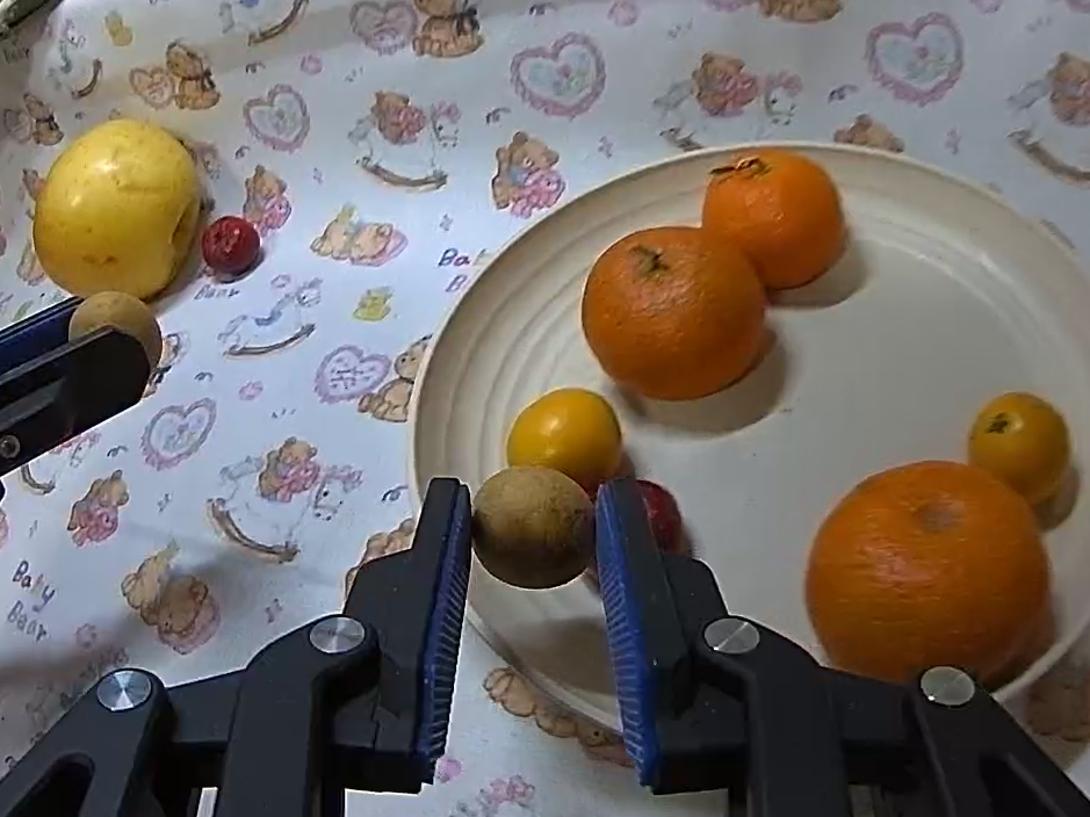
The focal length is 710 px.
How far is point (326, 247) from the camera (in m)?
0.304
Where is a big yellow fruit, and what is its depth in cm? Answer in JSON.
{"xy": [123, 200], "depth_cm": 26.8}
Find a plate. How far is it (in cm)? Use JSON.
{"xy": [948, 304], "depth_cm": 18.7}
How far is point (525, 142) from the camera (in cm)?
27.7
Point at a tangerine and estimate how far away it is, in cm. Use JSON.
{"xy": [671, 310], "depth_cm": 17.3}
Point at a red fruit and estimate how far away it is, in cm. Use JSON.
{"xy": [232, 247], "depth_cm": 29.8}
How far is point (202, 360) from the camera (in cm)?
26.9
